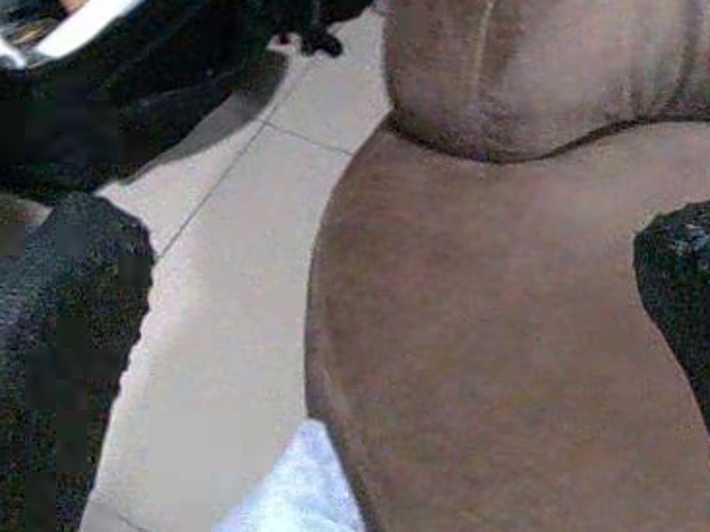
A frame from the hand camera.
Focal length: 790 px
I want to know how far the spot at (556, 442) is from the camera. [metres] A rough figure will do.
0.45 metres, roughly.
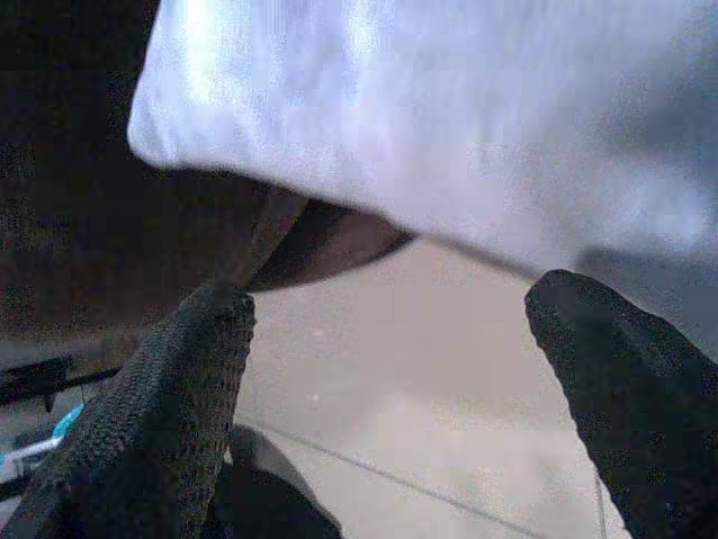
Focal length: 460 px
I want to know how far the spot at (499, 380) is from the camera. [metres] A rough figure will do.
0.43 metres, roughly.
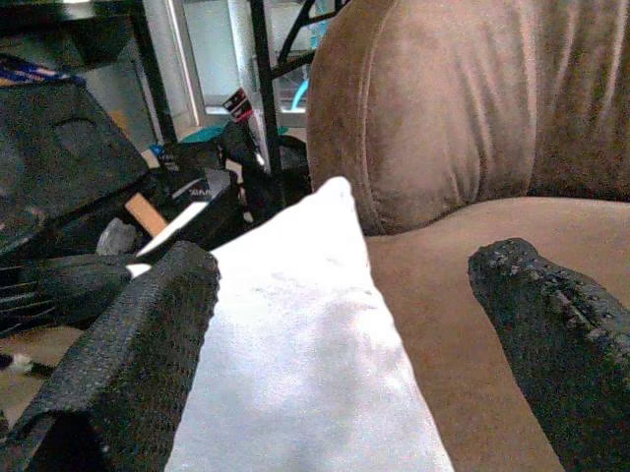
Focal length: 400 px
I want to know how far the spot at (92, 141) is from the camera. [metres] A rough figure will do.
1.15 metres, roughly.
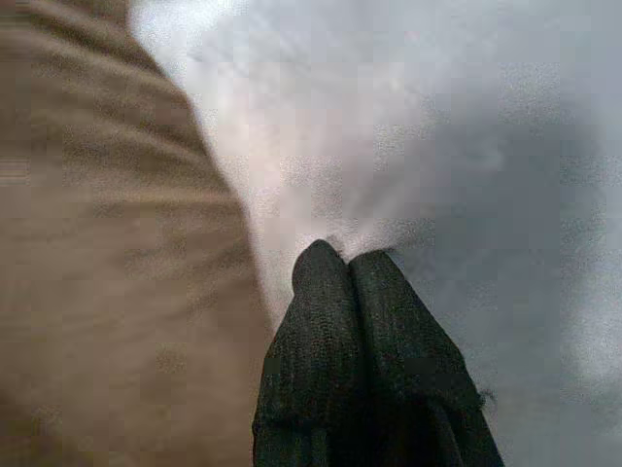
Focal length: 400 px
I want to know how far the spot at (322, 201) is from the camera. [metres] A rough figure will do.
0.10 metres, roughly.
